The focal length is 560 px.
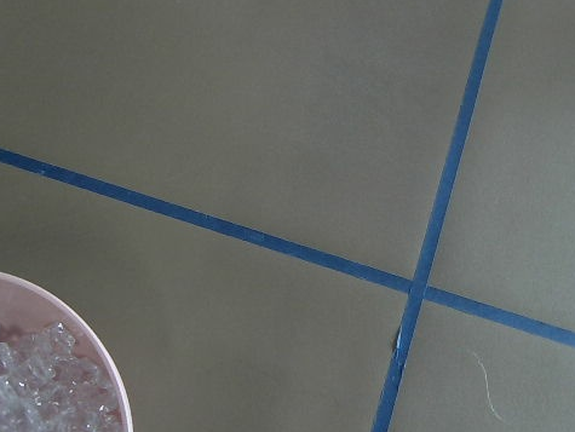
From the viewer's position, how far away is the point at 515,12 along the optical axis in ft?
1.51

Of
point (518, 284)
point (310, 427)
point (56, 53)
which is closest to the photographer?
point (310, 427)

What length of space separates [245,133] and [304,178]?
0.06 meters

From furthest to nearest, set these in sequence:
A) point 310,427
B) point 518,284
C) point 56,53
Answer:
1. point 56,53
2. point 518,284
3. point 310,427

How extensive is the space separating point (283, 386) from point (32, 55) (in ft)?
1.05

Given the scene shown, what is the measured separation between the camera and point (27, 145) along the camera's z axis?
0.42m

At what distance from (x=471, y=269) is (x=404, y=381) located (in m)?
0.09

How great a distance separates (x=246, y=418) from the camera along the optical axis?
37.7 cm

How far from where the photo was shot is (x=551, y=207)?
1.377 ft

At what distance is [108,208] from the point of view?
1.339 feet

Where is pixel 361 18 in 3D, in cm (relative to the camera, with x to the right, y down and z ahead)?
(5.9, -15.9, 45.3)

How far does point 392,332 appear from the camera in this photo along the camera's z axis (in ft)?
1.29

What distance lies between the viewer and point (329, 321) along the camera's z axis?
15.51 inches

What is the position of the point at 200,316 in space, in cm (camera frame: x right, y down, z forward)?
(-6.1, 7.1, 39.2)

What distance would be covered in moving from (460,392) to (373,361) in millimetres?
62

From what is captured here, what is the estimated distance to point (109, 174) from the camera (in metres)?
0.41

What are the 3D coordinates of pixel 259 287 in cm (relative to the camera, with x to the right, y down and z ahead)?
(-2.0, 5.1, 39.8)

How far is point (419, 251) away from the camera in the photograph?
40.8cm

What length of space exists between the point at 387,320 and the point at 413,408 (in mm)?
61

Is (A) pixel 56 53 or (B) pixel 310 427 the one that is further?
(A) pixel 56 53

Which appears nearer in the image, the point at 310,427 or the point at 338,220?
the point at 310,427

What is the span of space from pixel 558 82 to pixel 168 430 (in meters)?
0.39

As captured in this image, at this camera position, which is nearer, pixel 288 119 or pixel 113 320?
pixel 113 320
